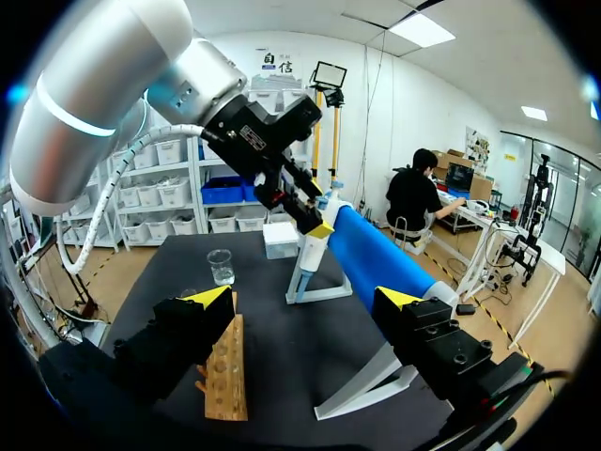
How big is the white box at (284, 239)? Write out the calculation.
True span ≈ 10.1 cm
Edges: (265, 242), (297, 238)
Span in pixels = √((297 − 265)² + (242 − 238)²) = 32 px
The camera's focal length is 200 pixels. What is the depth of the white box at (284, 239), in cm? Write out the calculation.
Distance = focal length × true span ÷ span in pixels = 200 × 10.1 ÷ 32 = 63.1 cm
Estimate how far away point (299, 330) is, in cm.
36.9
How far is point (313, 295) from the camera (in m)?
0.454
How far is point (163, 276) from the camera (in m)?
0.475
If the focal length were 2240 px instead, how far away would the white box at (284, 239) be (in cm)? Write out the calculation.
Distance = focal length × true span ÷ span in pixels = 2240 × 10.1 ÷ 32 = 707.0 cm
